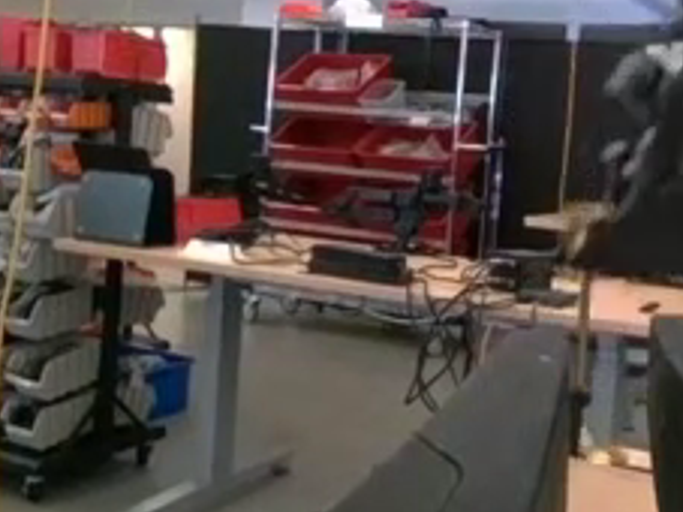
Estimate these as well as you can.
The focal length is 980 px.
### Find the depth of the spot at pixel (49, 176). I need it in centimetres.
About 292.4 cm.

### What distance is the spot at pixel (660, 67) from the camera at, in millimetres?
About 551 mm.

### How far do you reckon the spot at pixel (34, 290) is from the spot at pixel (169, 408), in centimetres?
About 76.3 cm.

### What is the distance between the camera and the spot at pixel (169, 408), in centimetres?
About 357.9 cm.

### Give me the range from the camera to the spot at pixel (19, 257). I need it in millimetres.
About 2956 mm.

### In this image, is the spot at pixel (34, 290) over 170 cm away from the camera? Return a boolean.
True

